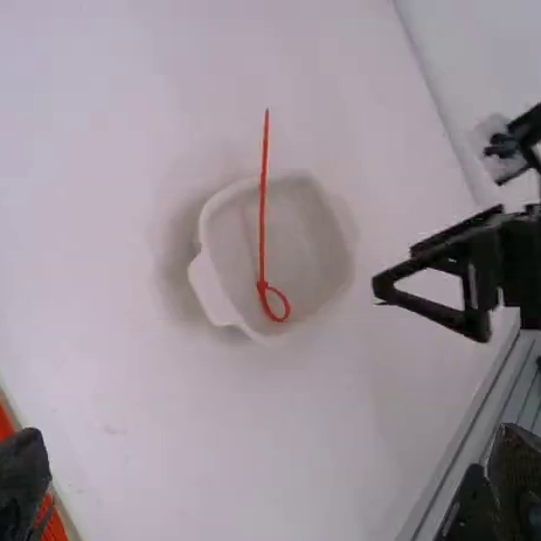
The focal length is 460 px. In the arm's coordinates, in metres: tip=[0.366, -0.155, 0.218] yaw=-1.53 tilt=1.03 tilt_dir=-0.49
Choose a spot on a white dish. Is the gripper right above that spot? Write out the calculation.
White dish: at (205, 281)
Going straight down, the gripper lands at: (5, 458)
Offset right in the image ≈ 0.107 m
Offset up in the image ≈ 0.130 m
Image right, in the arm's axes = (cos(yaw), sin(yaw)) = (cos(-1.53), sin(-1.53)) = (0.041, -0.999)
Image up, in the arm's axes = (-sin(yaw), cos(yaw)) = (0.999, 0.041)
Move = offset right × image right + offset up × image up = 0.107 × (0.041, -0.999) + 0.130 × (0.999, 0.041) = (0.134, -0.102) m
Target = tip + move = (0.366, -0.155) + (0.134, -0.102) = (0.500, -0.257) m
Distance to move = √(0.134² + (-0.102)²) = 0.168 m
Lined up (within 0.02 m)? 0.168 ≥ 0.02, so no
